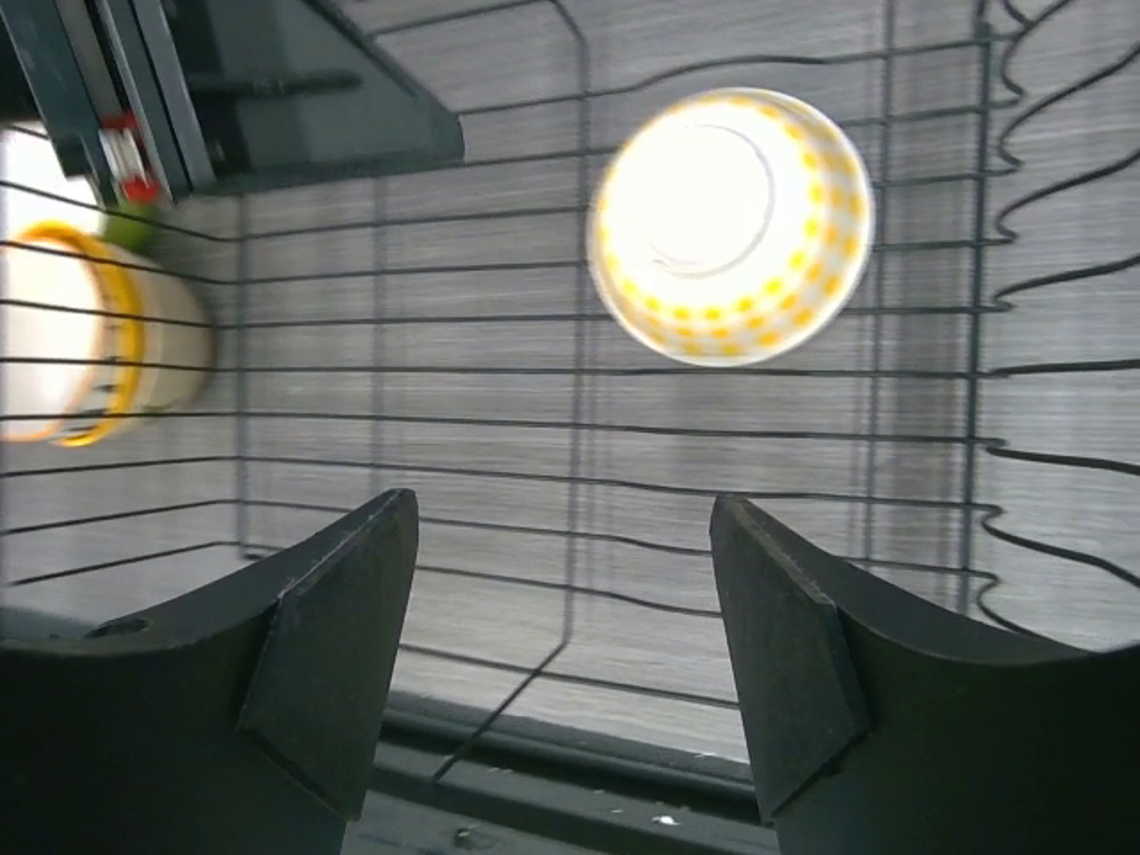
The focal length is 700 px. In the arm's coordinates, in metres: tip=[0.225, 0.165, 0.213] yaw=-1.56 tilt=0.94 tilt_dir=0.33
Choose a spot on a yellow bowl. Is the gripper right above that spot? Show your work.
Yellow bowl: at (731, 232)
Going straight down, the gripper lands at: (733, 466)
Offset right in the picture ≈ 0.013 m
Offset up in the picture ≈ 0.090 m
Picture right, in the arm's axes = (cos(yaw), sin(yaw)) = (cos(-1.56), sin(-1.56)) = (0.011, -1.000)
Picture up, in the arm's axes = (-sin(yaw), cos(yaw)) = (1.000, 0.011)
Move = offset right × picture right + offset up × picture up = 0.013 × (0.011, -1.000) + 0.090 × (1.000, 0.011) = (0.090, -0.012) m
New position = tip + move = (0.225, 0.165) + (0.090, -0.012) = (0.315, 0.153) m
Distance to move = √(0.090² + (-0.012)²) = 0.091 m
Lined up (within 0.02 m)? 0.091 ≥ 0.02, so no
